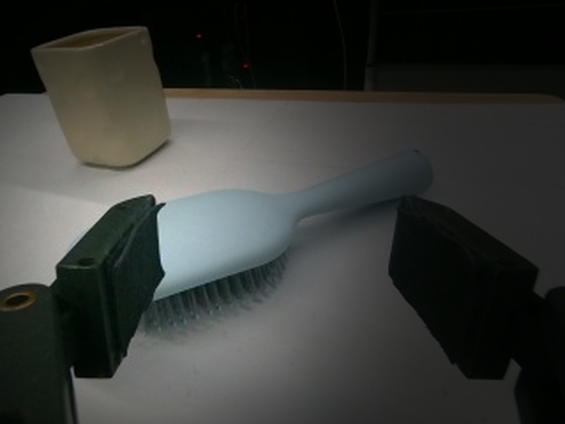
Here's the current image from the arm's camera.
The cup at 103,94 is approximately 94 millimeters in width.
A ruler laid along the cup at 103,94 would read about 131 millimeters.
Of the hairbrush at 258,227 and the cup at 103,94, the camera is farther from the cup.
